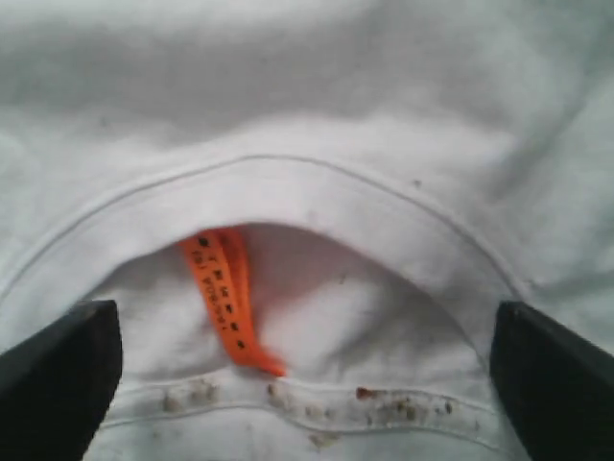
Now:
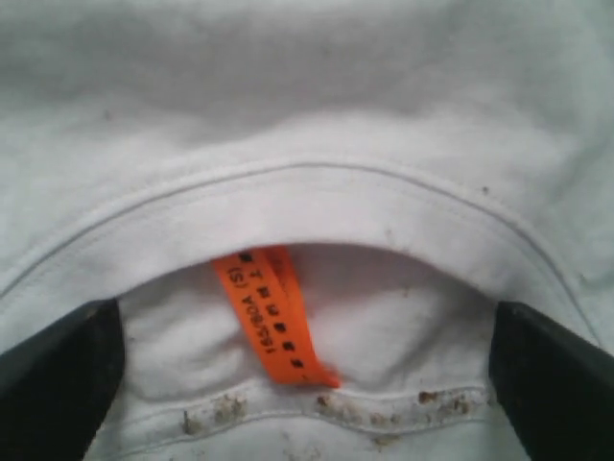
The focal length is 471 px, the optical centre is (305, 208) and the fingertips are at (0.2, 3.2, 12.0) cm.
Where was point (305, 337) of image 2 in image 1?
[247, 318]
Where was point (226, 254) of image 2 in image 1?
[190, 235]
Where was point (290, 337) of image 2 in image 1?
[236, 317]
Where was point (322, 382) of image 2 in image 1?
[265, 368]
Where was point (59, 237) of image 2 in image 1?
[66, 222]
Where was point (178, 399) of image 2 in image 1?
[161, 376]
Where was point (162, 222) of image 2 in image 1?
[142, 210]
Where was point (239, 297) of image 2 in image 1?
[200, 277]
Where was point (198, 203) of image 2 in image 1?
[170, 193]
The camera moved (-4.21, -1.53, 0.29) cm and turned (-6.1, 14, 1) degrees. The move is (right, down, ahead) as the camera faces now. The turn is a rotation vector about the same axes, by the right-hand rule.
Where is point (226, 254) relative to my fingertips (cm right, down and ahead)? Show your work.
Match in image 1: (190, 235)
Lens distortion: small
With the camera's turn undone = (190, 235) rotated by (6.1, -14, -1) degrees = (58, 188)
Parallax in x = 58 - 226 = -168 px
Pixels from centre = 58 - 305 = -247 px
Depth = (focal length · move right - pixels from centre · move ahead) / parallax = (471 · (-4.21) - (-247) · 0.29) / (-168) = (-1982.91 - (-71.63)) / (-168) = -1911.28 / (-168) = 11.4 cm
Right of the camera = (x - centre x) · depth / focal length = (226 - 305) · 11.4 / 471 = -1.9 cm
Down from the camera = (y - centre y) · depth / focal length = (254 - 208) · 11.4 / 471 = 1.1 cm
Offset = (right, down, depth) - fingertips = (-1.9, 1.1, 11.4) - (0.2, 3.2, 12.0) = (-2.1, -2.1, -0.6) cm
Would the fingertips close on that exact spot? no
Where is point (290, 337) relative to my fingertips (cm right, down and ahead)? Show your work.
Match in image 1: (236, 317)
Lens distortion: small
With the camera's turn undone = (236, 317) rotated by (6.1, -14, -1) degrees = (116, 273)
Parallax in x = 116 - 290 = -174 px
Pixels from centre = 116 - 305 = -189 px
Depth = (focal length · move right - pixels from centre · move ahead) / parallax = (471 · (-4.21) - (-189) · 0.29) / (-174) = (-1982.91 - (-54.81)) / (-174) = -1928.1 / (-174) = 11.1 cm
Right of the camera = (x - centre x) · depth / focal length = (290 - 305) · 11.1 / 471 = -0.4 cm
Down from the camera = (y - centre y) · depth / focal length = (337 - 208) · 11.1 / 471 = 3.0 cm
Offset = (right, down, depth) - fingertips = (-0.4, 3.0, 11.1) - (0.2, 3.2, 12.0) = (-0.6, -0.2, -0.9) cm
Would the fingertips close on that exact spot? yes
